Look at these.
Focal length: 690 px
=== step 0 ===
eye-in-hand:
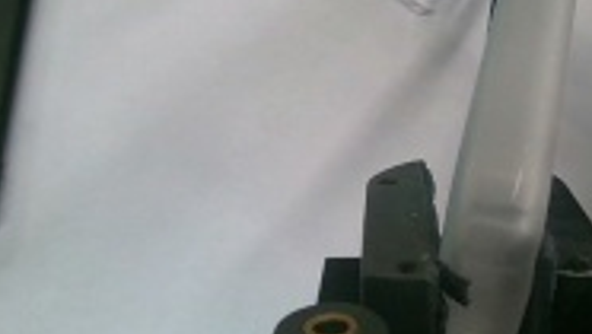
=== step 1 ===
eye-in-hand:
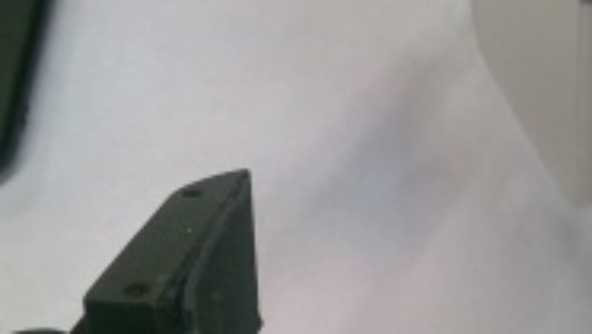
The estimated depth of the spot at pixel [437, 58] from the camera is 267 millimetres.
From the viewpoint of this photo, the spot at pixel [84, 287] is 188 millimetres away.
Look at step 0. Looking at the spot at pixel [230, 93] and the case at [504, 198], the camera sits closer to the case at [504, 198].
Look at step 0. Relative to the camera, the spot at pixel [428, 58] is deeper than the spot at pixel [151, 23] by 50 millimetres.
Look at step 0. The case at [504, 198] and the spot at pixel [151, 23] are 213 millimetres apart.
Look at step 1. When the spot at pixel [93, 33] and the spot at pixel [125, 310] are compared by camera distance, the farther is the spot at pixel [93, 33].
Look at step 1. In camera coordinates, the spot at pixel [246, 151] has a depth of 223 millimetres.
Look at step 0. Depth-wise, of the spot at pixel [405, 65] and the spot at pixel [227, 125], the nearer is the spot at pixel [227, 125].
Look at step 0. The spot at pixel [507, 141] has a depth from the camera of 83 millimetres.
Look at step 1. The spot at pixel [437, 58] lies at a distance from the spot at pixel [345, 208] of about 82 millimetres.
